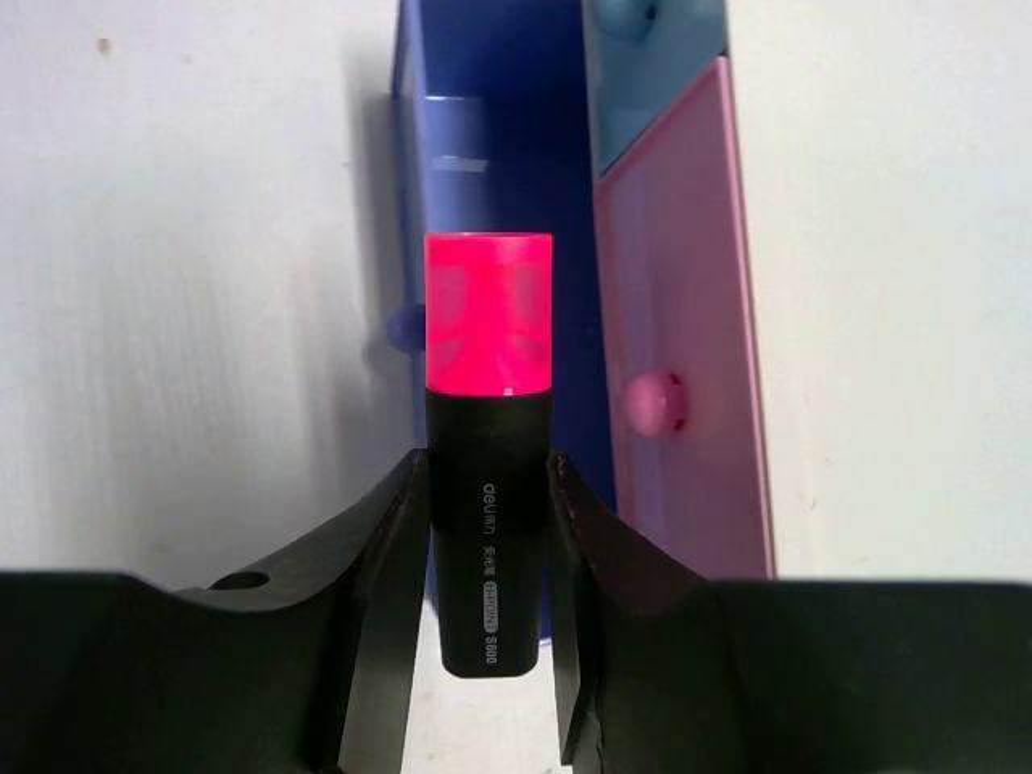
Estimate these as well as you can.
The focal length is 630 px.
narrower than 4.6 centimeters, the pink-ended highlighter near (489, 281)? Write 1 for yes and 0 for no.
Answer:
1
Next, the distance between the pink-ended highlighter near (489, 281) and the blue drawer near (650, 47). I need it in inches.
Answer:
3.9 inches.
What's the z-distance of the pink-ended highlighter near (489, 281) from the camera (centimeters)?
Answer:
12.2 centimeters.
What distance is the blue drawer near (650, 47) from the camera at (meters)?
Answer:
0.173 meters.
